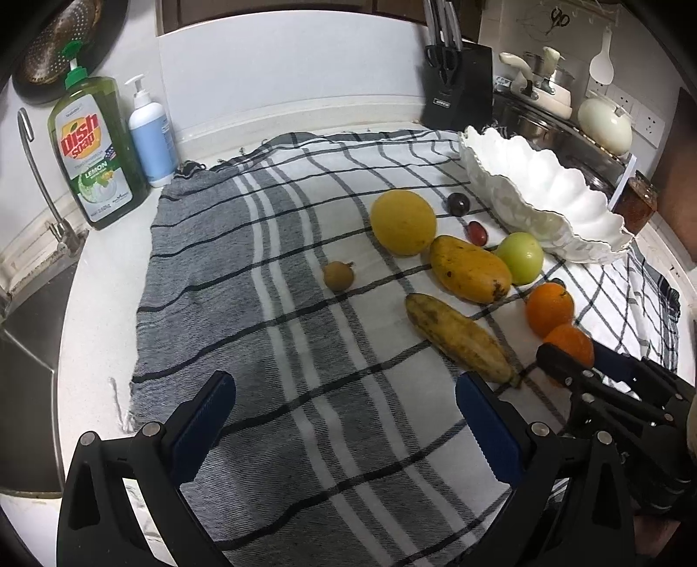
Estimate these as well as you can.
Out of point x=551, y=345 and point x=423, y=141, which one is the farther away?
a: point x=551, y=345 b: point x=423, y=141
b
Out of point x=143, y=420 and point x=456, y=138, which one is the farther away?
a: point x=456, y=138 b: point x=143, y=420
a
Out of point x=562, y=264 and point x=169, y=155, which one is the farther away?
a: point x=562, y=264 b: point x=169, y=155
b
How far apart, point to point, are point x=456, y=138 and point x=551, y=345?
a: 443 millimeters b: 215 millimeters c: 104 millimeters d: 50 millimeters
a
What distance separates point x=479, y=505 from the camera?
a: 78 millimeters b: 112 millimeters c: 161 millimeters
b
Please give distance of point x=562, y=264 from point x=423, y=141.
a: 514 millimeters b: 287 millimeters c: 921 millimeters d: 1648 millimeters
b
